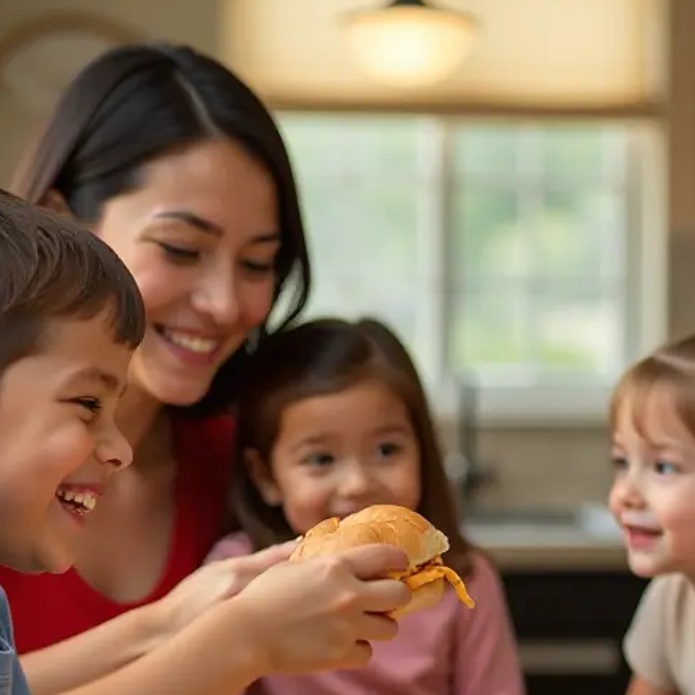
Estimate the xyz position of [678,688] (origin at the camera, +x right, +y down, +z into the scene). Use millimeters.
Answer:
(443, 457, 2437)

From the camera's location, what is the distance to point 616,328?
6.21 meters

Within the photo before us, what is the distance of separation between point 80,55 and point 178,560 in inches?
149

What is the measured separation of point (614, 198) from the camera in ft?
20.5

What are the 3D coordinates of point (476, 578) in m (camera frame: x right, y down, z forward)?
(0.18, 0.32, 2.58)

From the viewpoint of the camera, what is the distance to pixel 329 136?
623 cm

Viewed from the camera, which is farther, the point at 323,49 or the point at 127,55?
the point at 323,49

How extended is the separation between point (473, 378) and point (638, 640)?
3652mm

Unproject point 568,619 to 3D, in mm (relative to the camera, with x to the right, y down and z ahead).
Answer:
(543, 668, 4499)

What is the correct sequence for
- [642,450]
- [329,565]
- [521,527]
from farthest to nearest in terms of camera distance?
[521,527] > [642,450] > [329,565]

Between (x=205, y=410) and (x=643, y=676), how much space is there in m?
0.71

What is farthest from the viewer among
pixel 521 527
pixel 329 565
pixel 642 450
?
pixel 521 527

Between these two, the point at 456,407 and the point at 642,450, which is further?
the point at 456,407

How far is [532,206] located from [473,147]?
28cm

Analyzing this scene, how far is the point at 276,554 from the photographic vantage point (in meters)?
1.75

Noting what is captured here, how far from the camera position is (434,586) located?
1.40m

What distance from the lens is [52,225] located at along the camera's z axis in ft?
5.08

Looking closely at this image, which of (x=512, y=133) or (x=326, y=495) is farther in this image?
(x=512, y=133)

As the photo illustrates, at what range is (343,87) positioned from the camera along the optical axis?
6.05m

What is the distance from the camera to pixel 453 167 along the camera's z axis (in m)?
6.22

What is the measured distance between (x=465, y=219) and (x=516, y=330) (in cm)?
41

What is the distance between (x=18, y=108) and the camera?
600cm

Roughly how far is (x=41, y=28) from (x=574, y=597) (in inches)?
106
